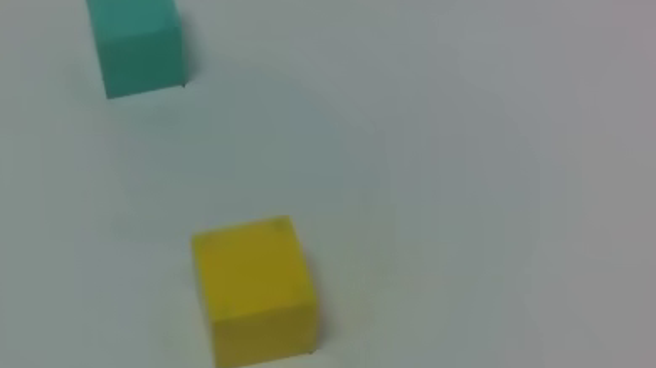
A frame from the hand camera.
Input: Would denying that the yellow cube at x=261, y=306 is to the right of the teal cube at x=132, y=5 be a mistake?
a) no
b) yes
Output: b) yes
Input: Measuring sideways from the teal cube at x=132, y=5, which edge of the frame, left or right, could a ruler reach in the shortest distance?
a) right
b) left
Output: b) left
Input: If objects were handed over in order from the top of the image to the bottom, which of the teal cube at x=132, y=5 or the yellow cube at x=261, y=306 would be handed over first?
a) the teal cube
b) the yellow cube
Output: a) the teal cube
